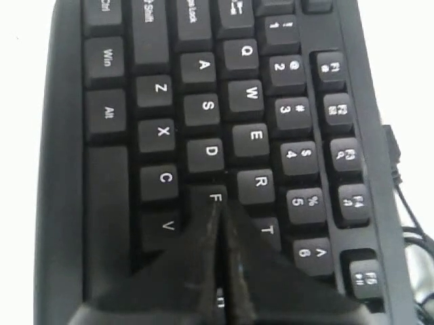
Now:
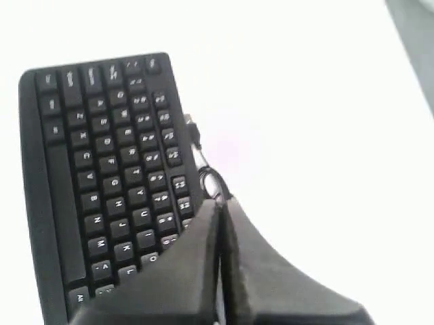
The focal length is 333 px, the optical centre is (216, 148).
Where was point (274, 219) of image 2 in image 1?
out of view
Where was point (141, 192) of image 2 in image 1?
hidden
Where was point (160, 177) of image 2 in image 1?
[318, 250]
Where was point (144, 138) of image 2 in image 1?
[290, 154]
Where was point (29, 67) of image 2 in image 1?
out of view
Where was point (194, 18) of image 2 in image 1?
out of view
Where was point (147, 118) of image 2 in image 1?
[299, 108]
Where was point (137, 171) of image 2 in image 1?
[269, 230]
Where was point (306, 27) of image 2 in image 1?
out of view
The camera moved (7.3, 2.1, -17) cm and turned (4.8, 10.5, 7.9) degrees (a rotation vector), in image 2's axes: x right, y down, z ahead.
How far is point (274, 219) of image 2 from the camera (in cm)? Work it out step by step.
In image 1: out of view, so can't triangulate
Depth ≈ 34.1 cm
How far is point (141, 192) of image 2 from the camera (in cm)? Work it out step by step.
In image 1: hidden, so can't triangulate
Depth ≈ 29.7 cm
